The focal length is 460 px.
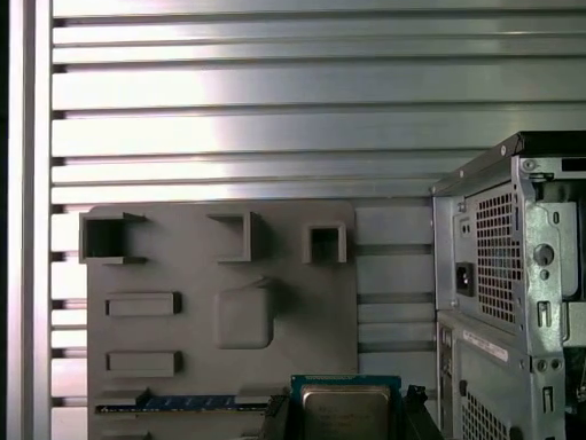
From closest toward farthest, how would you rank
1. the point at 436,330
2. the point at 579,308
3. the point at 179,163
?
the point at 579,308 < the point at 436,330 < the point at 179,163

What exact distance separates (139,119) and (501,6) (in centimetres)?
32.2

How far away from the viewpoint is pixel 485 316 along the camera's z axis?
0.933 feet

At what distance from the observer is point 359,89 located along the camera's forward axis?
38.4cm

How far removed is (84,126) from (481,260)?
1.101 feet

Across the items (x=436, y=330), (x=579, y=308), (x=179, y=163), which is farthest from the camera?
(x=179, y=163)

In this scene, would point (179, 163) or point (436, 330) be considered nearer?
point (436, 330)

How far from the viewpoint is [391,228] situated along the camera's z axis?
373 millimetres

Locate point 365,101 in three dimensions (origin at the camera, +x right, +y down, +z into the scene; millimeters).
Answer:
(61, -100, 383)

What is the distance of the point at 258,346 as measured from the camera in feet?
0.749

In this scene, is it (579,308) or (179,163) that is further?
(179,163)

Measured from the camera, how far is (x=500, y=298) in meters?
0.260

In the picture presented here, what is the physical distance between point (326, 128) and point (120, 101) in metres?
0.176

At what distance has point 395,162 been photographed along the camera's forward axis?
14.84 inches

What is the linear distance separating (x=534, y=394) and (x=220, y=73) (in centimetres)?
33.0

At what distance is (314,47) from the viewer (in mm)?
389

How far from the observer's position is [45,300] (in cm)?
38.6

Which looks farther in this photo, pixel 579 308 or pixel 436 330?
pixel 436 330

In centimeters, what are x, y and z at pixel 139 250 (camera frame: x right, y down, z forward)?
(-12.6, 2.5, 37.9)

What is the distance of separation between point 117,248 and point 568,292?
12.67 inches

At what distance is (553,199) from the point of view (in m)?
0.200

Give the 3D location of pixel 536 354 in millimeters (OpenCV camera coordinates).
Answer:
(108, 60, 193)

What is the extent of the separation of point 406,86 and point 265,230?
0.555ft
